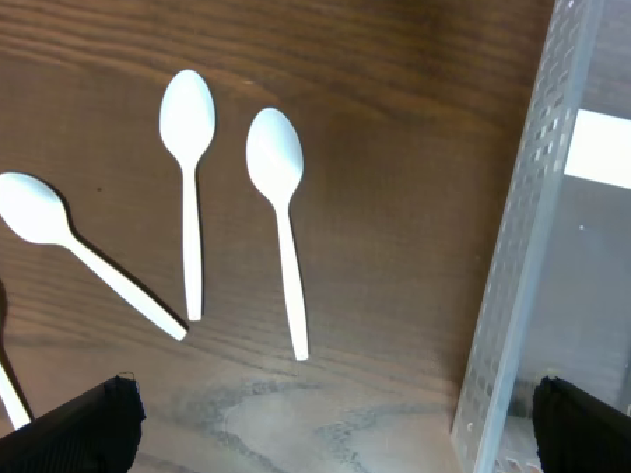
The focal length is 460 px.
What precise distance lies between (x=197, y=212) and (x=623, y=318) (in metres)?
0.29

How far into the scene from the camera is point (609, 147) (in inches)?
11.63

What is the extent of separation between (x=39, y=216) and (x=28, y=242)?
0.02 m

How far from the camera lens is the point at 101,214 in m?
0.31

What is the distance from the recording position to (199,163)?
12.18 inches

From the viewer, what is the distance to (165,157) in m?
0.31

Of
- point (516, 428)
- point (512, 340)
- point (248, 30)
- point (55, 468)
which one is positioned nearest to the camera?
point (55, 468)

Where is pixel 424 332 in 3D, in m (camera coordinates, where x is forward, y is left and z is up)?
(0.298, -0.072, -0.064)

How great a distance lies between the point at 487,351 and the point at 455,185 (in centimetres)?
11.0

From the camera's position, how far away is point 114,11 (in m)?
0.32

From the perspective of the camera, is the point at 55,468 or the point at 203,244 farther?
the point at 203,244

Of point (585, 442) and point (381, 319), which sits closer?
point (585, 442)

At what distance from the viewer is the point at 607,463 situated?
68mm

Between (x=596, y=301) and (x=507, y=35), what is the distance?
188 mm

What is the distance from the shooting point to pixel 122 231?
31.0 centimetres

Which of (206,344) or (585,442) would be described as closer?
(585,442)

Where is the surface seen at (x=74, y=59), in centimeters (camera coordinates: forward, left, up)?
(31.7, 16.5, 12.1)

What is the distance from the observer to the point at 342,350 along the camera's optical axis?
0.30 m

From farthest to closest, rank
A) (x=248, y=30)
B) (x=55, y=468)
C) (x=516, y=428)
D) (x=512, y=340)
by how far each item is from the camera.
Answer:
(x=248, y=30) → (x=516, y=428) → (x=512, y=340) → (x=55, y=468)

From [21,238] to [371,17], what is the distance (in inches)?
11.04

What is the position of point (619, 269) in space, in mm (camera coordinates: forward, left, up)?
(292, -202, -22)

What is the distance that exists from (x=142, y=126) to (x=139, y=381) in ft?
0.56

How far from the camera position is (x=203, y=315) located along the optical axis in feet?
1.00
